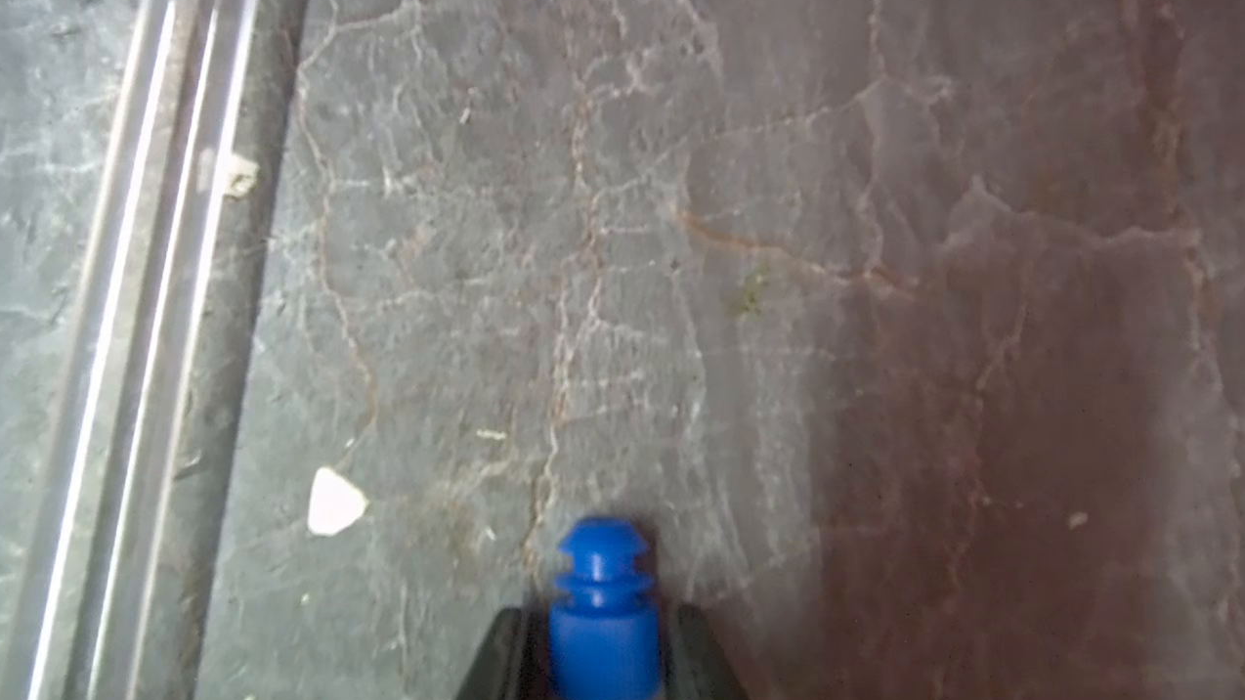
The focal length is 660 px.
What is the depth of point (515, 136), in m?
0.106
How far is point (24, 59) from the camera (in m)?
0.098
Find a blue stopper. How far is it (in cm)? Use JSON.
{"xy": [602, 622], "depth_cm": 8.8}
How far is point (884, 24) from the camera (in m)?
0.115
